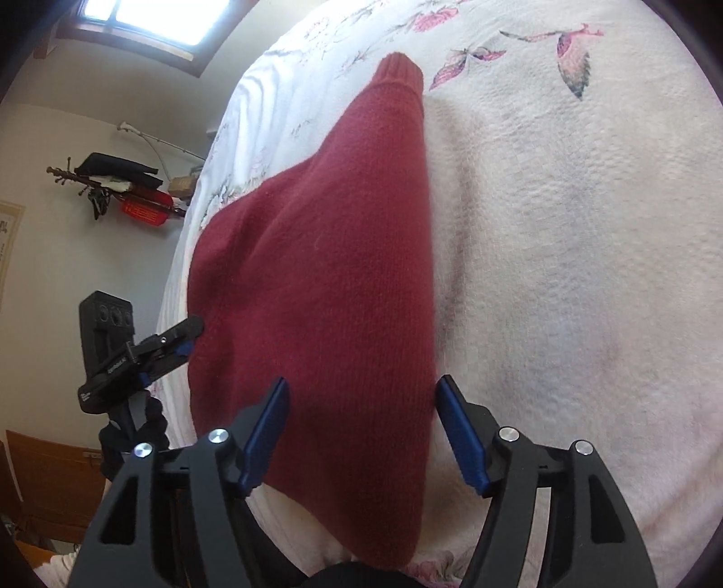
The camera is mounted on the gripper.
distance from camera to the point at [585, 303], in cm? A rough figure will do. 9 cm
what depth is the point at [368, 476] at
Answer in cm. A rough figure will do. 11 cm
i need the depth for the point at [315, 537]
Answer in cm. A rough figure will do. 19 cm
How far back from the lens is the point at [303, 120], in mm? 378 mm
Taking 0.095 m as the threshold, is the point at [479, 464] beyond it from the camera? No
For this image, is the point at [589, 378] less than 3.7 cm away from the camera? No
